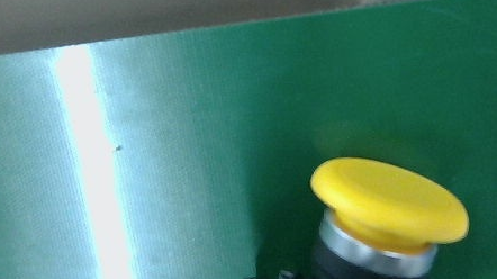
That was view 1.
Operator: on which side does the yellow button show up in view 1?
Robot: right
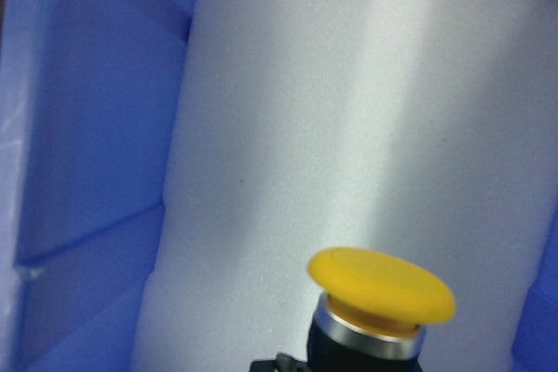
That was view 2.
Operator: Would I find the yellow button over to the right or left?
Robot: right
